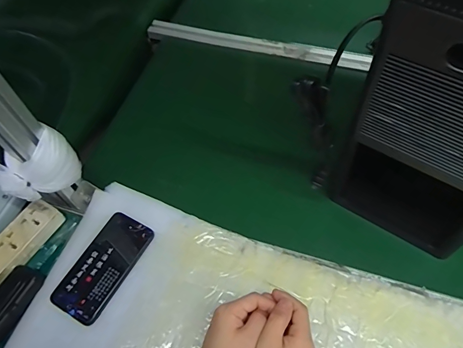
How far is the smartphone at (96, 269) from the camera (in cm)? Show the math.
Edge pixels: (134, 219), (68, 314)
Physical size across the line of sight ≈ 16.7 cm
Apparent size = √((134 - 68)² + (314 - 219)²) = 116 px
Focal length ≈ 370 px
Depth = focal length · physical size / apparent size = 370 · 16.7 / 116 = 53.3 cm
